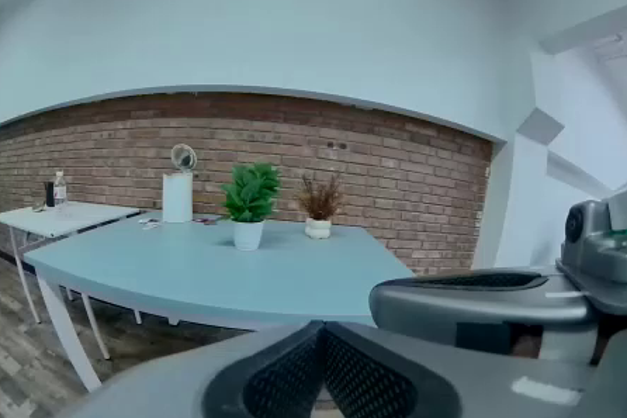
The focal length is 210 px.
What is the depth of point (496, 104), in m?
0.980
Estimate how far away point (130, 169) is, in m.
0.972
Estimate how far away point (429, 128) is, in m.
1.093
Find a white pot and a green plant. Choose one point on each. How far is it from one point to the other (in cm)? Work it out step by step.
White pot: pixel (249, 235), depth ~ 62.1 cm
Green plant: pixel (252, 192), depth ~ 58.2 cm
Gap across the image ~ 12.8 cm
Depth gap = 62.1 - 58.2 = 3.9 cm
Total distance = sqrt(gap across the image**2 + depth gap**2) = sqrt(12.8**2 + 3.9**2) = 13.4 cm
